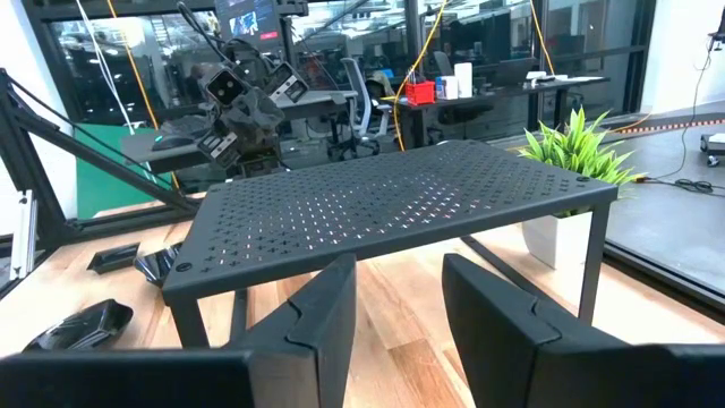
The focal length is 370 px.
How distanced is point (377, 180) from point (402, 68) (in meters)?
3.793

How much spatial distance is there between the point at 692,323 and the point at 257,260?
0.369m

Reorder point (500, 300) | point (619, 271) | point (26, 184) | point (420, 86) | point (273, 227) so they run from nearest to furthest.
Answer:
point (500, 300) < point (273, 227) < point (619, 271) < point (26, 184) < point (420, 86)

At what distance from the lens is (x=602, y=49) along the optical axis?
424.0 cm

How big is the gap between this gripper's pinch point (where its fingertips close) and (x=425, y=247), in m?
0.398

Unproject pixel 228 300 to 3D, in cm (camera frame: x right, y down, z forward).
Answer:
(-16.0, 11.1, 42.5)

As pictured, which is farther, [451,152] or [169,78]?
[169,78]

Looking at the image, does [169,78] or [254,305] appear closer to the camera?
[254,305]

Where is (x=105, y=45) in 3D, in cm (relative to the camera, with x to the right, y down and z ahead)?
(-236.7, -144.3, 331.4)

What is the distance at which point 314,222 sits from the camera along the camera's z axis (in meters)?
0.274

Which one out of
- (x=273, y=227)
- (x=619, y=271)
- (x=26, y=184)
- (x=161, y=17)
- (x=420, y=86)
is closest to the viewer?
(x=273, y=227)

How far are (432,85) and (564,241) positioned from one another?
2.606 m

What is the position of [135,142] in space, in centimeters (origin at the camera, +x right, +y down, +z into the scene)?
(-83.6, -22.7, 132.4)

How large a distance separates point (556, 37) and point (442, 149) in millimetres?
4528

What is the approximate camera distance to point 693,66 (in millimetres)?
3986

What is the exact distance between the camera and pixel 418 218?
10.31 inches

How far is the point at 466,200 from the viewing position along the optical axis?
0.923ft

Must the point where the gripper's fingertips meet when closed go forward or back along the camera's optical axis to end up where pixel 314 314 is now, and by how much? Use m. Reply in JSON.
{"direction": "back", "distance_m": 0.041}

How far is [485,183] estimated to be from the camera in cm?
31.2

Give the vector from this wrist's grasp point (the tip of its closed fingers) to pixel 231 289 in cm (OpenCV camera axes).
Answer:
(-8.9, 3.1, 10.5)

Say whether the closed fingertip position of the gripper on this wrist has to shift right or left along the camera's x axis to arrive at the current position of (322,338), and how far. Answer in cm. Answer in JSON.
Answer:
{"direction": "left", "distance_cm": 1.8}

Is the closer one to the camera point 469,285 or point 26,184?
point 469,285

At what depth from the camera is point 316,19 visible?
3.558m

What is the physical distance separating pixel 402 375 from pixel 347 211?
14.2 centimetres

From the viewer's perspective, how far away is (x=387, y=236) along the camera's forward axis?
0.238 meters

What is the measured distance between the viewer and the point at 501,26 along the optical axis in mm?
3903

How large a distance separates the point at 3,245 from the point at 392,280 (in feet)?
2.367
